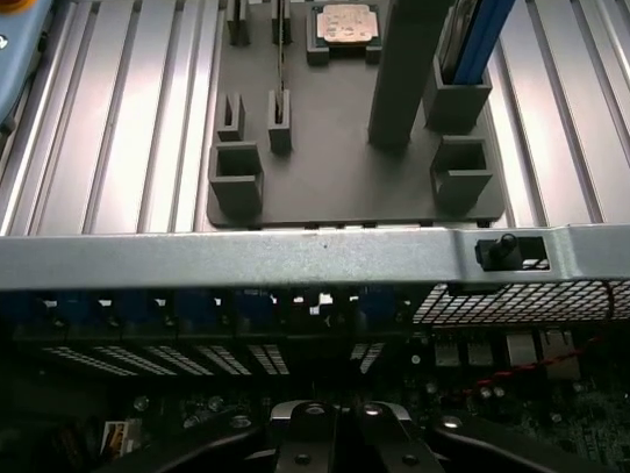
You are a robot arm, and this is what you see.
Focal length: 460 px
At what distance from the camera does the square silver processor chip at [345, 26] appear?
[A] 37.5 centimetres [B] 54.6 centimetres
[A] 37.5 centimetres
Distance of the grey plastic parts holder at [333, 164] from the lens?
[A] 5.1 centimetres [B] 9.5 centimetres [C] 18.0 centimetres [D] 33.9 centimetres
[D] 33.9 centimetres
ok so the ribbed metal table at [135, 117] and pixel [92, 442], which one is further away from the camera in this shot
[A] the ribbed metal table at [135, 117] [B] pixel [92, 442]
[A] the ribbed metal table at [135, 117]
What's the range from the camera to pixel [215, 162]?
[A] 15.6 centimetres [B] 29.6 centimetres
[B] 29.6 centimetres
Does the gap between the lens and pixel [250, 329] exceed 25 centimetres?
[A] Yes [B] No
[B] No
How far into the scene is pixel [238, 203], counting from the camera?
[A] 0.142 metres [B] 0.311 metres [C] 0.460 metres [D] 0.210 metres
[B] 0.311 metres
